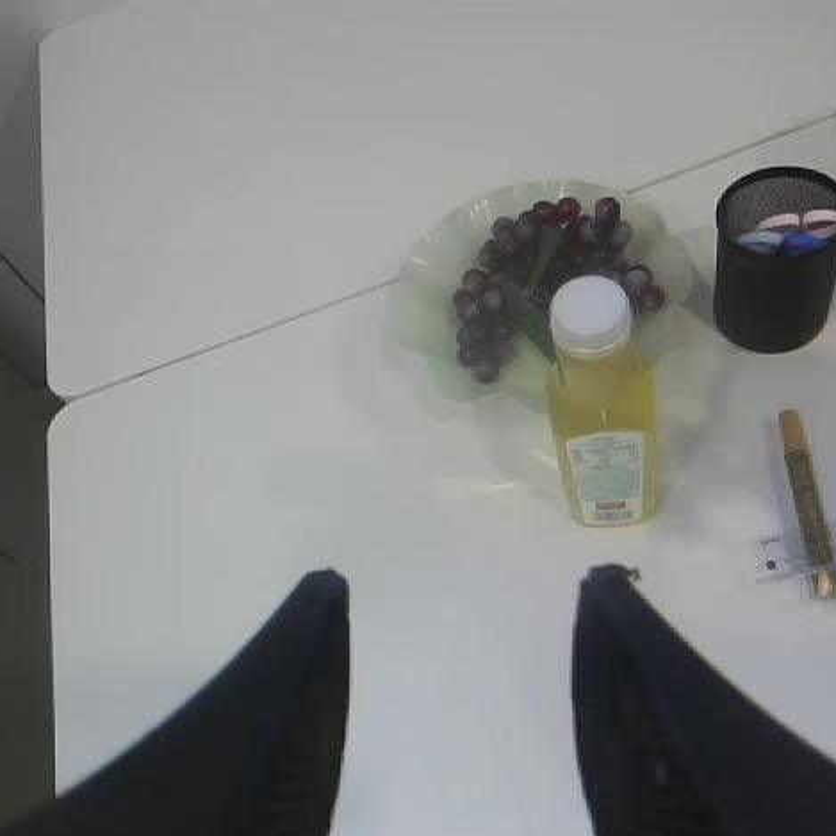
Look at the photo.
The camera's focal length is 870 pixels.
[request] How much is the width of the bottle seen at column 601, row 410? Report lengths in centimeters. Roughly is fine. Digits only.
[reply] 6
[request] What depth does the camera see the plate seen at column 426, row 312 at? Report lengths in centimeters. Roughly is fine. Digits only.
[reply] 68
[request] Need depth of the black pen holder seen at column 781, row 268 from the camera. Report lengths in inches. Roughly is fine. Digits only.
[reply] 22
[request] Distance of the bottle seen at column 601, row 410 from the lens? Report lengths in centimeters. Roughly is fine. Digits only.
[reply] 47
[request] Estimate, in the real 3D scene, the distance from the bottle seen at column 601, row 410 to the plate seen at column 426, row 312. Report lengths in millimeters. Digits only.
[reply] 237
